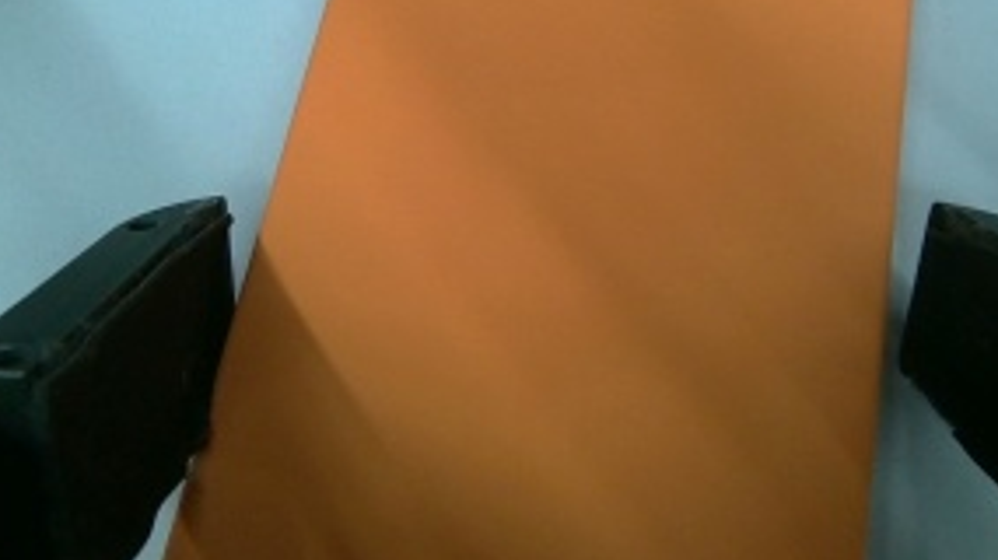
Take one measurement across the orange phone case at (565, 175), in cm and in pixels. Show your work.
Real size ~ 7.2 cm
Endpoints: (286, 152), (889, 202)
Size in pixels = sqrt((889 - 286)**2 + (202 - 152)**2) = 605 px
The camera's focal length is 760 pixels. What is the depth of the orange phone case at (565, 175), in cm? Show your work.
Depth = focal length * real size / size in pixels = 760 * 7.2 / 605 = 9.0 cm
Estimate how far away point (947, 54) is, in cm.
10.7
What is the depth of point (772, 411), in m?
0.084
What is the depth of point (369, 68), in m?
0.095
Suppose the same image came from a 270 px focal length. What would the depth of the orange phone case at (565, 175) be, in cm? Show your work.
Depth = focal length * real size / size in pixels = 270 * 7.2 / 605 = 3.2 cm
